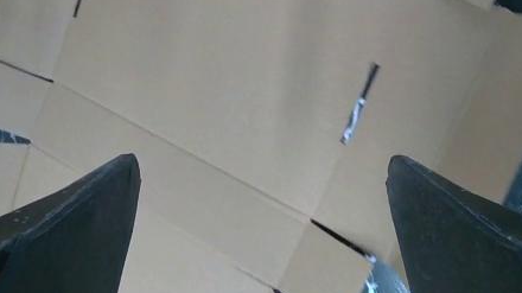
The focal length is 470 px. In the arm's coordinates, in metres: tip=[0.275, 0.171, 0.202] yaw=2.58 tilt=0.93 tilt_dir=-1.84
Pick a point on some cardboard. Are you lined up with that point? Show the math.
Cardboard: pixel (189, 13)
Spot straight below the gripper: (361, 133)
Error right in the image ≈ -0.133 m
Error up in the image ≈ 0.093 m
Image right, in the arm's axes = (cos(yaw), sin(yaw)) = (cos(2.58), sin(2.58)) = (-0.846, 0.533)
Image up, in the arm's axes = (-sin(yaw), cos(yaw)) = (-0.533, -0.846)
Move = error right · image right + error up · image up = -0.133 · (-0.846, 0.533) + 0.093 · (-0.533, -0.846) = (0.063, -0.150) m
Goal = tip + move = (0.275, 0.171) + (0.063, -0.150) = (0.338, 0.021) m
Length of the move = √(0.063² + (-0.150)²) = 0.163 m
Lined up (within 0.02 m)? 0.163 ≥ 0.02, so no
